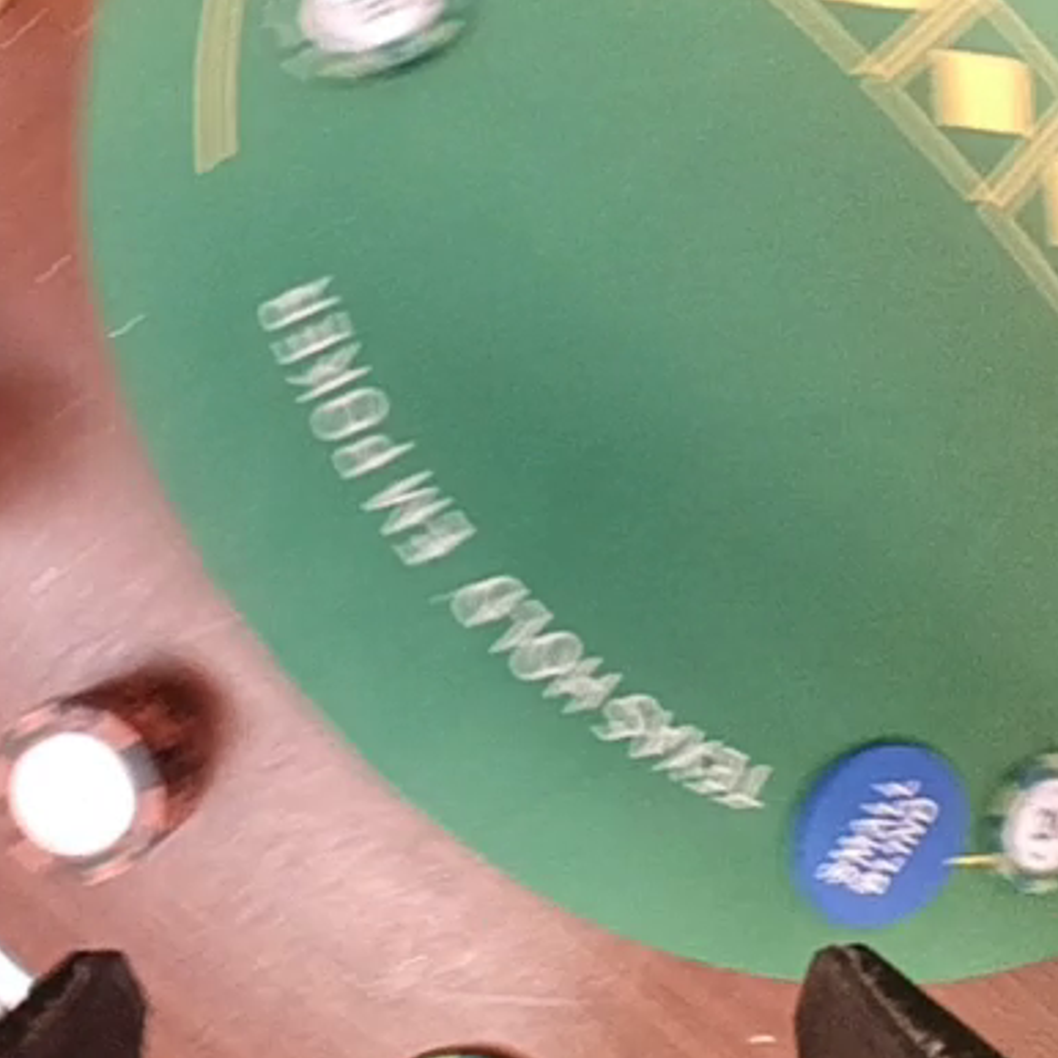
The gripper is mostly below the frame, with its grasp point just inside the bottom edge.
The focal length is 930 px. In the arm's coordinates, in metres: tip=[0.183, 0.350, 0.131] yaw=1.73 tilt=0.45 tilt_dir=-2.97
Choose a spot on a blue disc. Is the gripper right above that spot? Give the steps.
Blue disc: pixel (886, 812)
Where the gripper would land: (474, 770)
Offset right in the image: about 0.102 m
Offset up in the image: about -0.016 m
Image right, in the arm's axes = (cos(yaw), sin(yaw)) = (cos(1.73), sin(1.73)) = (-0.159, 0.987)
Image up, in the arm's axes = (-sin(yaw), cos(yaw)) = (-0.987, -0.159)
Move = offset right * image right + offset up * image up = 0.102 * (-0.159, 0.987) + (-0.016) * (-0.987, -0.159) = (0.000, 0.103) m
New position = tip + move = (0.183, 0.350) + (0.000, 0.103) = (0.183, 0.453) m
Distance to move = sqrt(0.000^2 + 0.103^2) = 0.103 m
Lined up (within 0.02 m)? 0.103 >= 0.02, so no
